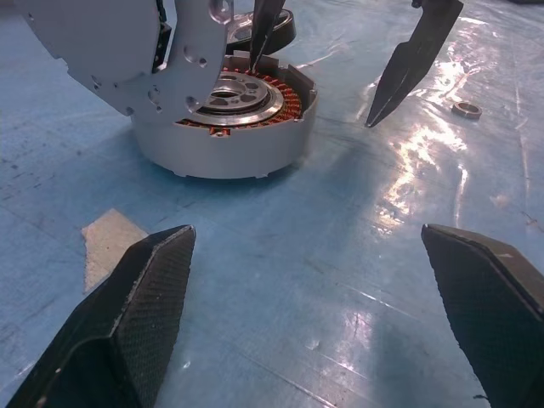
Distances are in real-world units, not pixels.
Point 76,140 and point 283,308 sit about 0.14 m from each other.
By my estimate, point 336,317 is 0.11 m from the camera.
When point 427,102 and point 256,66 are compared by distance to the camera, the closer is point 256,66.
In this image, the depth of point 529,218 is roughly 0.16 m.
In this photo, of point 167,252 and point 283,308, the more distant one is point 283,308.
